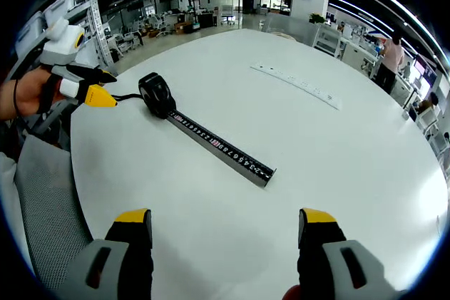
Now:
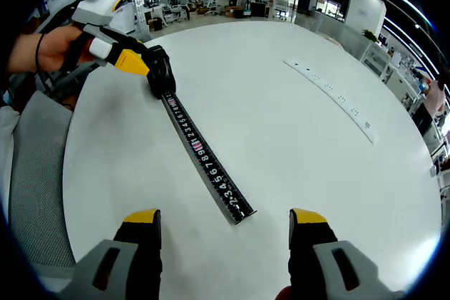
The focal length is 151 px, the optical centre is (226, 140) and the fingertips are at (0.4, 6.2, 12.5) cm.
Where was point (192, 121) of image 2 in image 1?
[204, 127]
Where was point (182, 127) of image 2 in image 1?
[198, 133]
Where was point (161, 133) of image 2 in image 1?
[179, 147]
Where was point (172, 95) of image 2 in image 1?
[175, 112]
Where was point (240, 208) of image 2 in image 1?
[263, 173]
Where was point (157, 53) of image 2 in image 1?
[155, 79]
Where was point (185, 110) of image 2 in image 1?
[192, 120]
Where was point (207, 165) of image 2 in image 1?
[229, 153]
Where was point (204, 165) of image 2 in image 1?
[227, 154]
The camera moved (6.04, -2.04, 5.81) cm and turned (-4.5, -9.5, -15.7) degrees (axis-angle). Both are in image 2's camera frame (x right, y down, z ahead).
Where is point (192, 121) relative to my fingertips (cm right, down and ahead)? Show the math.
In image 1: (204, 127)
Lens distortion: small
With the camera's turn undone = (204, 127) rotated by (4.5, 9.5, 15.7) degrees = (235, 113)
Disparity in x = 235 − 192 = 43 px
Pixels from centre = 235 − 226 = 9 px
Depth = (focal length × move right − pixels from centre × move ahead) ÷ disparity = (151 × 6.04 − 9 × 5.81) ÷ 43 = (912.04 − 52.29) ÷ 43 = 859.75 ÷ 43 = 20.0 cm
Right of the camera = (x − centre x) × depth ÷ focal length = (192 − 226) × 20.0 ÷ 151 = -4.5 cm
Down from the camera = (y − centre y) × depth ÷ focal length = (121 − 140) × 20.0 ÷ 151 = -2.5 cm
From the fingertips = (right, down, depth) − fingertips = (-4.5, -2.5, 20.0) − (0.4, 6.2, 12.5) = (-4.9, -8.7, 7.5) cm
If I closed now, would that point be between the fingertips? no
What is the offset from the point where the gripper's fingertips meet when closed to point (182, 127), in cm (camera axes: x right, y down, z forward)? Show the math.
In image 1: (198, 133)
Lens distortion: small
With the camera's turn undone = (198, 133) rotated by (4.5, 9.5, 15.7) degrees = (227, 117)
Disparity in x = 227 − 182 = 45 px
Pixels from centre = 227 − 226 = 1 px
Depth = (focal length × move right − pixels from centre × move ahead) ÷ disparity = (151 × 6.04 − 1 × 5.81) ÷ 45 = (912.04 − 5.81) ÷ 45 = 906.23 ÷ 45 = 20.1 cm
Right of the camera ≈ -6.1 cm
Down from the camera ≈ -1.8 cm
From the fingertips = (right, down, depth) − fingertips = (-6.1, -1.8, 20.1) − (0.4, 6.2, 12.5) = (-6.5, -8.0, 7.6) cm
If I closed now, would that point be between the fingertips? no
